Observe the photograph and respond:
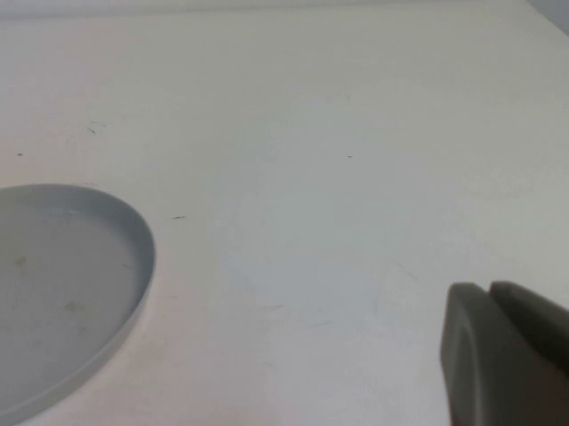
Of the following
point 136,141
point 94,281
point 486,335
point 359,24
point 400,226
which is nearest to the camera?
point 486,335

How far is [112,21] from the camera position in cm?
67.4

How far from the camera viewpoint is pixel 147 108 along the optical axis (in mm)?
500

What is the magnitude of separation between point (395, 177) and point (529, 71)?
0.244 meters

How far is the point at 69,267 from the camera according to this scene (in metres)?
0.333

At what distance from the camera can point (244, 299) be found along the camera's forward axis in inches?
12.49

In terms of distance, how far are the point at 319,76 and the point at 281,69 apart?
4.3 centimetres

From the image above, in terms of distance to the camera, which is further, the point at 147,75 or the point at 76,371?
the point at 147,75

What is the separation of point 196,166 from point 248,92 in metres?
0.131

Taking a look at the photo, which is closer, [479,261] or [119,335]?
[119,335]

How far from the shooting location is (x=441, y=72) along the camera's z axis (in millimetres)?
548

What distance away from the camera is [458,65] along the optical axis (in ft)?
1.837

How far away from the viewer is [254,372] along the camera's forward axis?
0.913 ft

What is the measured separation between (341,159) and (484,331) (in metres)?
0.345

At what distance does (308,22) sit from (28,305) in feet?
1.609

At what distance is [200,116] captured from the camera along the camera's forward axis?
19.14 inches

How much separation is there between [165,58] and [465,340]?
549mm

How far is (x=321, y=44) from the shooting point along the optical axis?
0.608m

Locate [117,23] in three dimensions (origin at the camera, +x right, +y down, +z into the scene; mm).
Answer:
(-203, -248, 668)

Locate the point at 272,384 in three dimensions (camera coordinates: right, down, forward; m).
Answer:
(-0.005, 0.081, 0.273)

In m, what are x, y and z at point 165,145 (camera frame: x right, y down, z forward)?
(-0.097, -0.066, 0.449)

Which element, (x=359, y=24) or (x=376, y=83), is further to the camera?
(x=359, y=24)

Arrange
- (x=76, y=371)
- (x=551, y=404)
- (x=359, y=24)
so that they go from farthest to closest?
(x=359, y=24), (x=76, y=371), (x=551, y=404)
